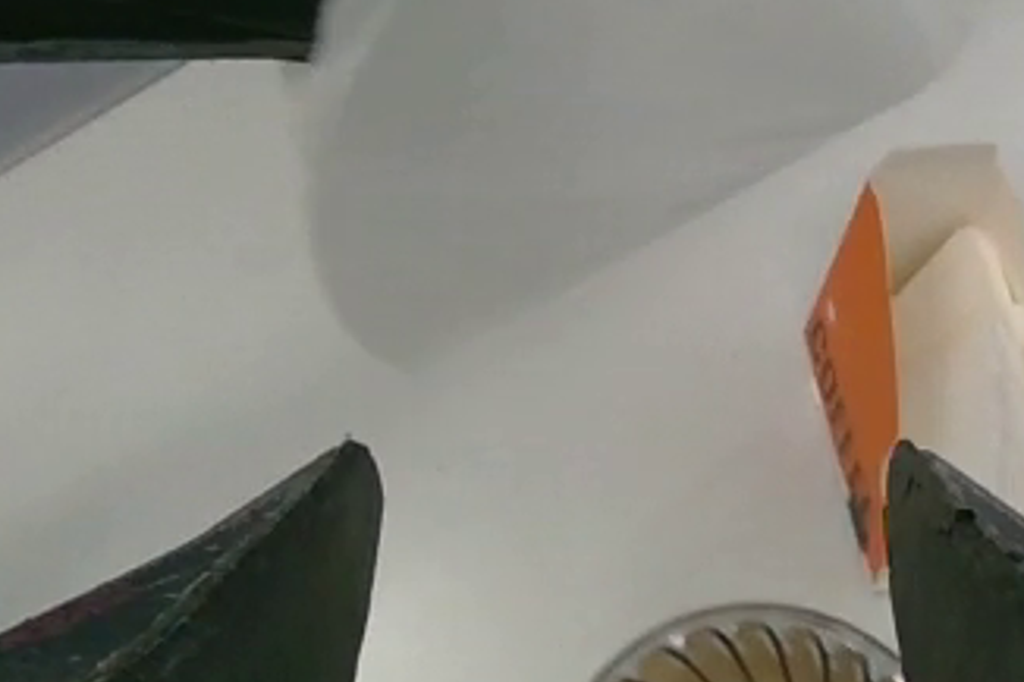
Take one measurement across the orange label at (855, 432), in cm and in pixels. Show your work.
Physical span ≈ 14.1 cm
Opposite edges: (843, 239), (864, 558)
Apparent span = √((864 - 843)² + (558 - 239)²) = 320 px
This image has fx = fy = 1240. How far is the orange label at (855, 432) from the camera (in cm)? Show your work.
Depth = focal length · physical span / apparent span = 1240 · 14.1 / 320 = 54.6 cm
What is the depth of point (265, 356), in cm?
59.8
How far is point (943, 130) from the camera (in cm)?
64.8
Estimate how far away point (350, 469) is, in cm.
13.6
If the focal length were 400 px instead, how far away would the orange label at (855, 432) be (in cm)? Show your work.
Depth = focal length · physical span / apparent span = 400 · 14.1 / 320 = 17.6 cm
